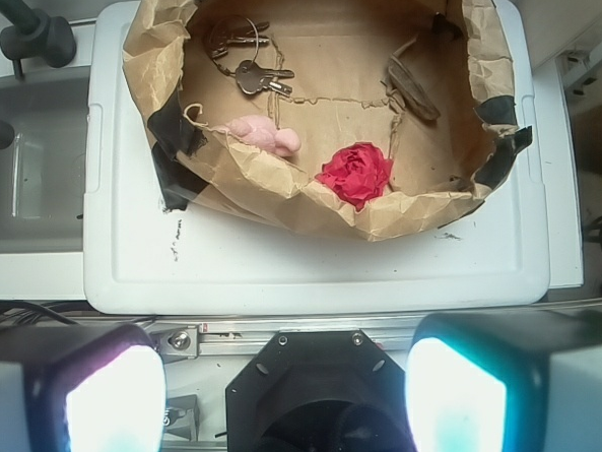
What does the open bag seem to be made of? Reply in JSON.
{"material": "brown paper"}
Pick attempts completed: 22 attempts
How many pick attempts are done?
22 attempts have been completed.
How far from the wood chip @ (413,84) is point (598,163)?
A string stretched from point (598,163) to the wood chip @ (413,84) would measure 20.0 centimetres.
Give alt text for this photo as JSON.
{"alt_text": "Top-down view of an open brown paper bag on a white plastic lid, holding keys, a pink figure and a crumpled red flower-like object"}
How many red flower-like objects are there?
Just one
